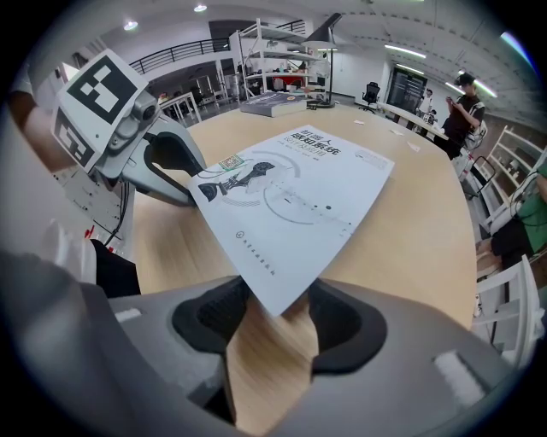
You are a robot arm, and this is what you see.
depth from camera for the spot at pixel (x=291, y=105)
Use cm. 40.1 cm
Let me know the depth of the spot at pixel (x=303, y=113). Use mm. 418 mm
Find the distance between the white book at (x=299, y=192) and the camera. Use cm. 12.5 cm
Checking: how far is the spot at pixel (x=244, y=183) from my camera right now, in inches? 5.9 in
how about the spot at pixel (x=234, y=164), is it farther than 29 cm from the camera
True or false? False
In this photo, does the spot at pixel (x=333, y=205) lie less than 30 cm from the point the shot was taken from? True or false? True
